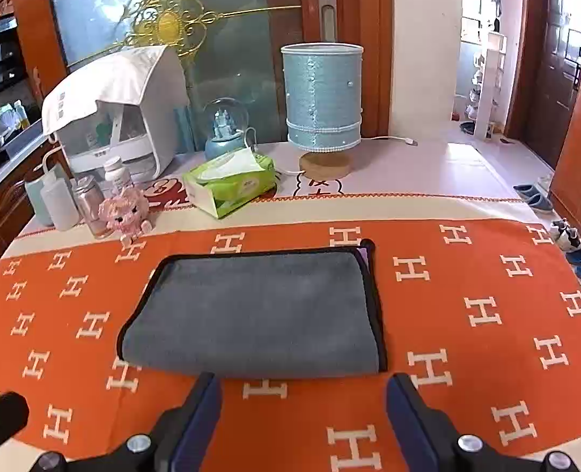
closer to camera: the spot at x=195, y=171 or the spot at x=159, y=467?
The spot at x=159, y=467.
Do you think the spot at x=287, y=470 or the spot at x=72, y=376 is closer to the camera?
The spot at x=287, y=470.
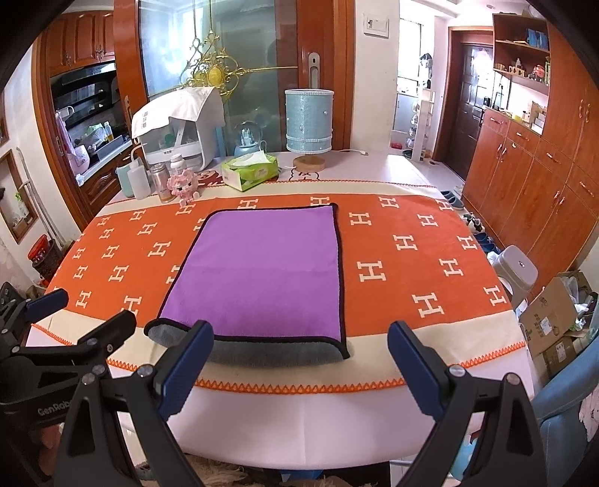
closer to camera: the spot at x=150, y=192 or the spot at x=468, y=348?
The spot at x=468, y=348.
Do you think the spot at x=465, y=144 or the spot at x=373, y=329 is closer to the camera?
The spot at x=373, y=329.
